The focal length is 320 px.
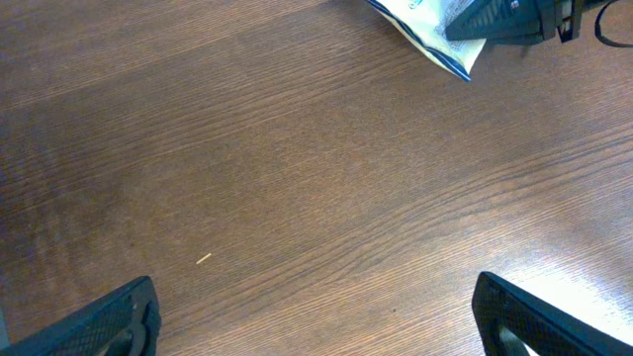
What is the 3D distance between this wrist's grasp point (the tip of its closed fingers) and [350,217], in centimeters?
21.7

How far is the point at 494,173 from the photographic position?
31.5 centimetres

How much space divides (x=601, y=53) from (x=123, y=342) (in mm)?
468

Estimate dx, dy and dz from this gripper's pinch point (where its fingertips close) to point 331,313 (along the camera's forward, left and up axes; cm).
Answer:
(19.9, -1.4, -9.0)

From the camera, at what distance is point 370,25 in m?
0.347

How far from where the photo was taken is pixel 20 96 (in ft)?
1.107

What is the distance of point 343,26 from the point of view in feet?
1.139

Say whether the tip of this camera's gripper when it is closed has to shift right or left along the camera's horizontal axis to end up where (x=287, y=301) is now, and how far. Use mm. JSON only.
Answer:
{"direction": "left", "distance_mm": 28}

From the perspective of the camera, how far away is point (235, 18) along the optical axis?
0.351 meters

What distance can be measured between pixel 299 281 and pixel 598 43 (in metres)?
0.401

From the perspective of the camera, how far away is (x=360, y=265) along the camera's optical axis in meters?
0.302

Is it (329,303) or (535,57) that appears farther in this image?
(535,57)

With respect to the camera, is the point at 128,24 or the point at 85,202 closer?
the point at 85,202

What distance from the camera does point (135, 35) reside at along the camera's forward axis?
1.145ft

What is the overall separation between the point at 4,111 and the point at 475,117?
1.609 feet

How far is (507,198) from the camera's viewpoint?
0.311 m

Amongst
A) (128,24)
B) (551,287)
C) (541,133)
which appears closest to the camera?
(551,287)

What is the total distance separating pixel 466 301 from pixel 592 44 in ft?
0.999

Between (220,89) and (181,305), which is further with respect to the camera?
(220,89)

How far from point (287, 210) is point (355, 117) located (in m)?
0.116

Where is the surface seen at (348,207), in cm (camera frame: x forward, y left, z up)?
(31.2, -2.9, -2.7)

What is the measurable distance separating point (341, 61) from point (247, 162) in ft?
0.476

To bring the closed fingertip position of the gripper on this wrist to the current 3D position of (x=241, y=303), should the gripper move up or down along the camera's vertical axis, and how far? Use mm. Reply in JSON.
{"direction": "down", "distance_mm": 82}

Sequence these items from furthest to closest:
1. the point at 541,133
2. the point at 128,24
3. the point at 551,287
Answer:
the point at 128,24, the point at 541,133, the point at 551,287

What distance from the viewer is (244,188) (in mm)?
316

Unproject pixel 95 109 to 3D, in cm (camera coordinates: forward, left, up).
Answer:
(33.4, 23.4, 7.3)

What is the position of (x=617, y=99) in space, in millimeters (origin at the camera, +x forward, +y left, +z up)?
(328, -309, 82)
